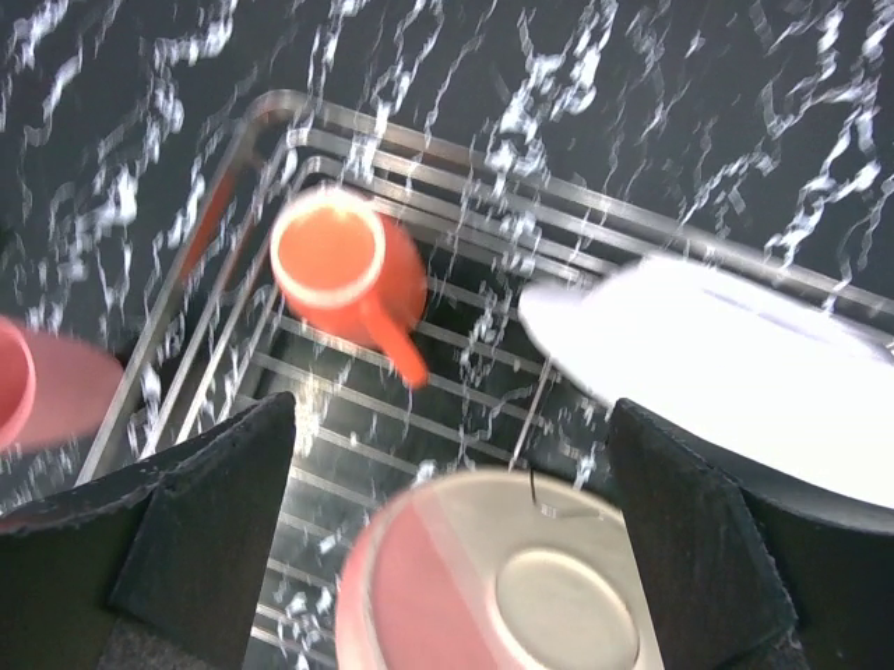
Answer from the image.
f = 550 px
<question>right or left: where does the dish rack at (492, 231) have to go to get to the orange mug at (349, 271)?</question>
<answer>left</answer>
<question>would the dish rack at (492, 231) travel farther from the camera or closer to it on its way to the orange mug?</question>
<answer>closer</answer>
